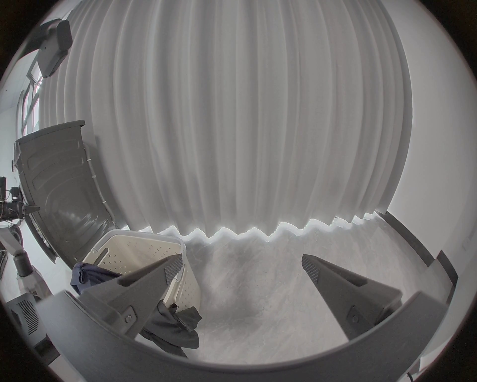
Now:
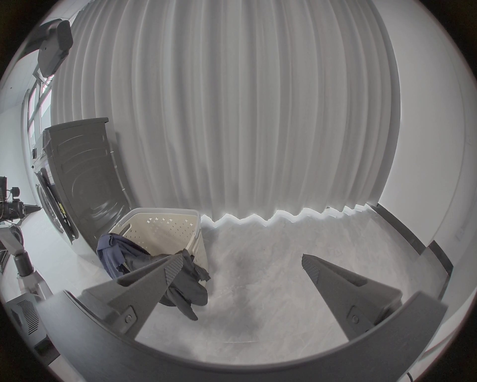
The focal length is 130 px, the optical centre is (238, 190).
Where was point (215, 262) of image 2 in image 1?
[209, 289]
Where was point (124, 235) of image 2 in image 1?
[100, 262]
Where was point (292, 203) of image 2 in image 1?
[298, 215]
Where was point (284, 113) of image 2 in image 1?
[293, 109]
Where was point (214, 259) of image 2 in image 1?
[208, 284]
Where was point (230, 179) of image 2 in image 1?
[226, 189]
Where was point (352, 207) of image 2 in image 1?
[362, 217]
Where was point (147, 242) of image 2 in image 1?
[130, 265]
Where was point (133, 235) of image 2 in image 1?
[112, 260]
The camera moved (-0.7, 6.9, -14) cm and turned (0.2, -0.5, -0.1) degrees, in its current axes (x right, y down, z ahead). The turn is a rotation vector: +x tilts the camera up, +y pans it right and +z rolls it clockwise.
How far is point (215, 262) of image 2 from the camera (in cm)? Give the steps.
Match in image 1: (209, 289)
Lens distortion: too large to triangulate
Depth ≈ 65.6 cm
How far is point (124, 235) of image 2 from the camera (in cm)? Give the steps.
Match in image 1: (100, 262)
Lens distortion: too large to triangulate
Depth ≈ 43.7 cm
